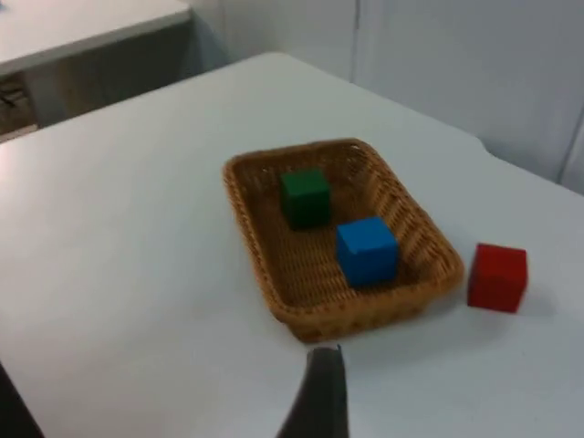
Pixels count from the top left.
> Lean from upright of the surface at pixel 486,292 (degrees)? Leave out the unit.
1
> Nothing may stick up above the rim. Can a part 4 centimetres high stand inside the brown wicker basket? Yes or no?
yes
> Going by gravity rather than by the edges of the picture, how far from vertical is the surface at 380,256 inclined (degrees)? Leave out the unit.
2
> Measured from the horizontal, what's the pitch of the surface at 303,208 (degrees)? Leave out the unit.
90
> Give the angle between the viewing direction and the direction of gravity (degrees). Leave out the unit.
51
